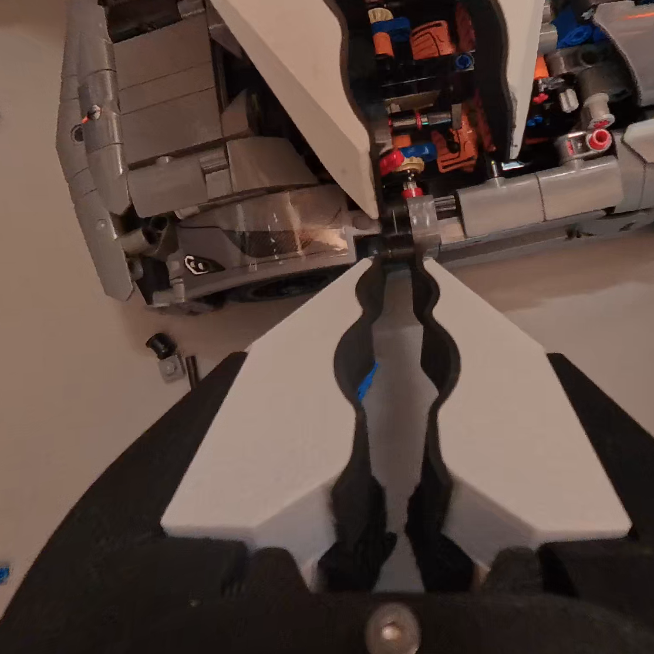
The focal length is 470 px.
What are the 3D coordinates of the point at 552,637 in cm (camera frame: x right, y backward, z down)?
(2.4, -4.7, 3.2)

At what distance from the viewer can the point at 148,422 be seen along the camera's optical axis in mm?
195

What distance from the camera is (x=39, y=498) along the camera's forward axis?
198 mm

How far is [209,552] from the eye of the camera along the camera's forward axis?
65 mm

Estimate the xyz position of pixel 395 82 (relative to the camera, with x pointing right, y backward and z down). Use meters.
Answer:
(0.024, -0.150, -0.081)

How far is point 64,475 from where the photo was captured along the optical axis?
0.197m

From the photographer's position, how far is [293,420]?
82 millimetres

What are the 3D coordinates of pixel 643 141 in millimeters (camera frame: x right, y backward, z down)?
(93, -121, -54)

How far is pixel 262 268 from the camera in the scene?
143 mm

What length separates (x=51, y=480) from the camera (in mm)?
198

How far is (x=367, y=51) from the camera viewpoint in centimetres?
14.9

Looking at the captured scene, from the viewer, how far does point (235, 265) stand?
0.146 m
